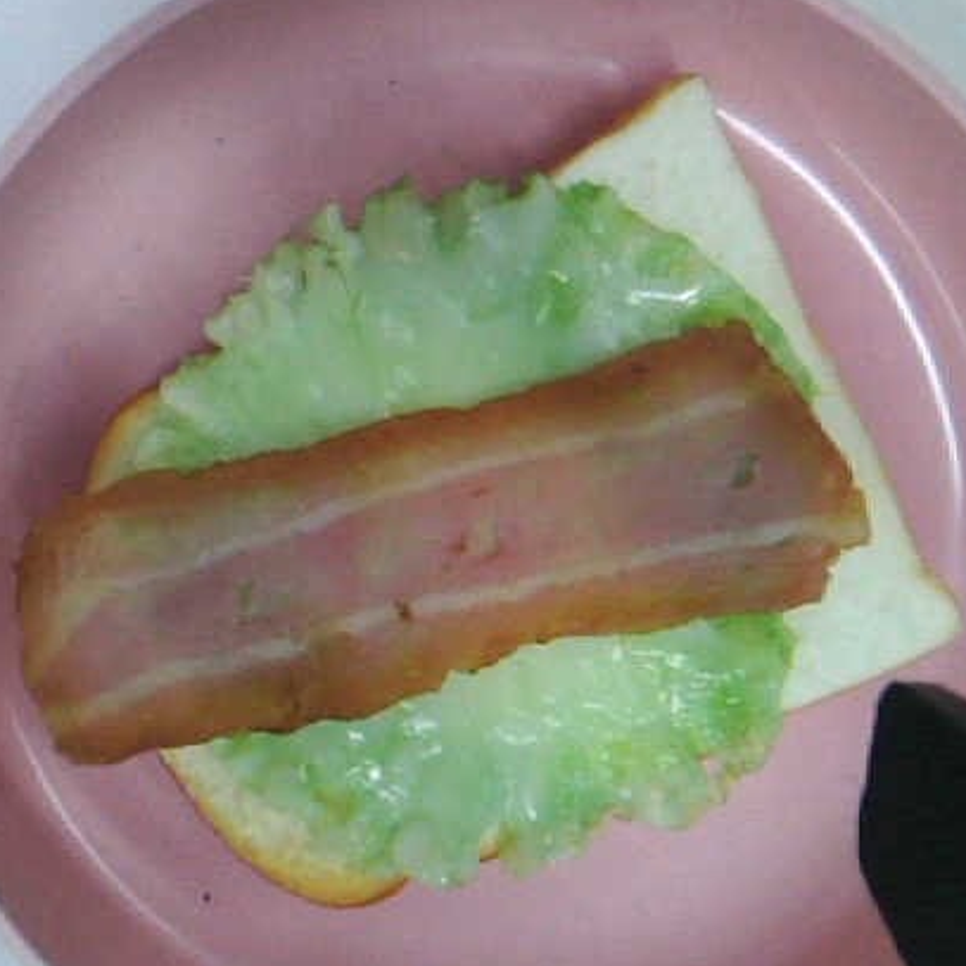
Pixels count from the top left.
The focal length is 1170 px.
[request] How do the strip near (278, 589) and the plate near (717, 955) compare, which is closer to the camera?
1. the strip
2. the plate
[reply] 1
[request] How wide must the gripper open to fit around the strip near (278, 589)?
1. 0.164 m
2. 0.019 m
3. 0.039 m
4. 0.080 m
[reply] 3
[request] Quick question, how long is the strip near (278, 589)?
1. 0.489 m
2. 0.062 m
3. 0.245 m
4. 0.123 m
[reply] 4
